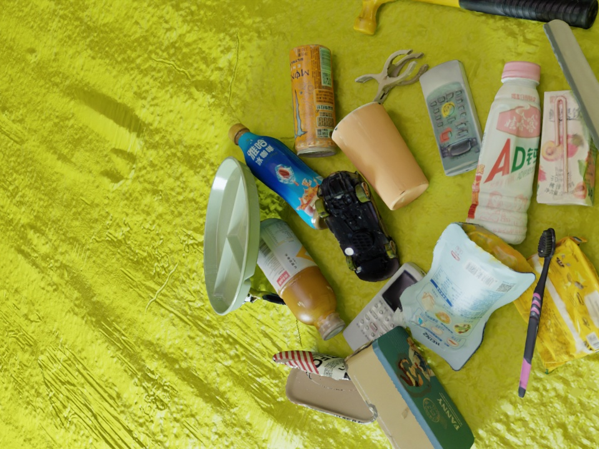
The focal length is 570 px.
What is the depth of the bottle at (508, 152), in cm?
63.7
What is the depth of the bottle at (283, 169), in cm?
81.5
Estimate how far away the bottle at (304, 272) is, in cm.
80.1
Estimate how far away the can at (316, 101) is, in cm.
78.6
